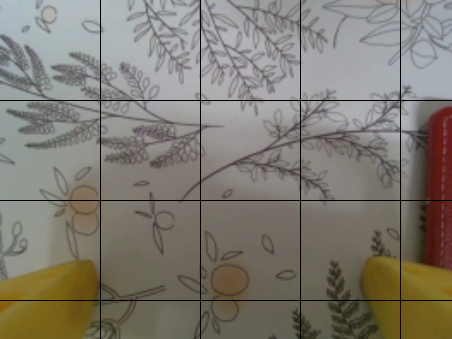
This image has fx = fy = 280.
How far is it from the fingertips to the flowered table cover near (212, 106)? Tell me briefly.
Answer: It measures 57 millimetres.
